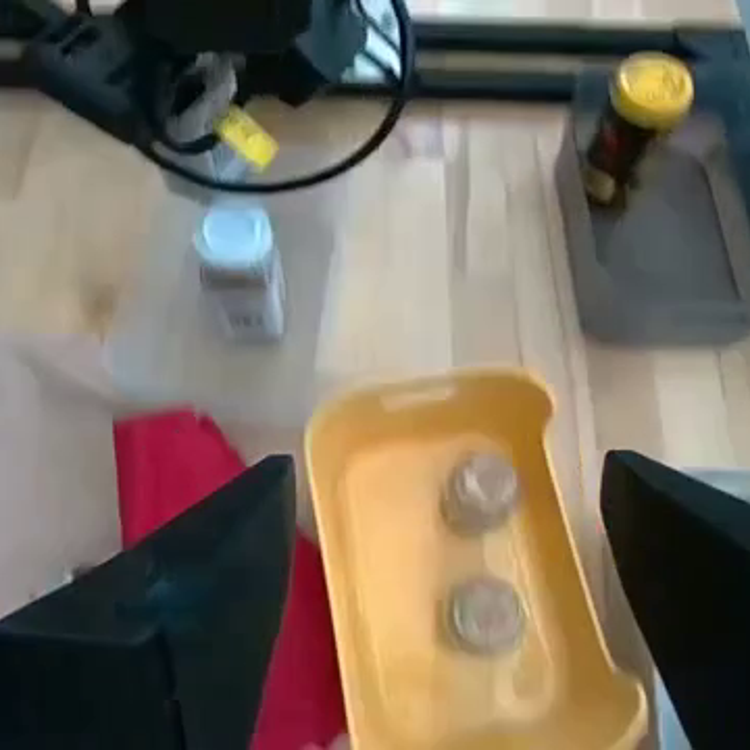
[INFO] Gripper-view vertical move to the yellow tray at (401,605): down
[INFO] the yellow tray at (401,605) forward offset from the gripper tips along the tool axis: 24 centimeters
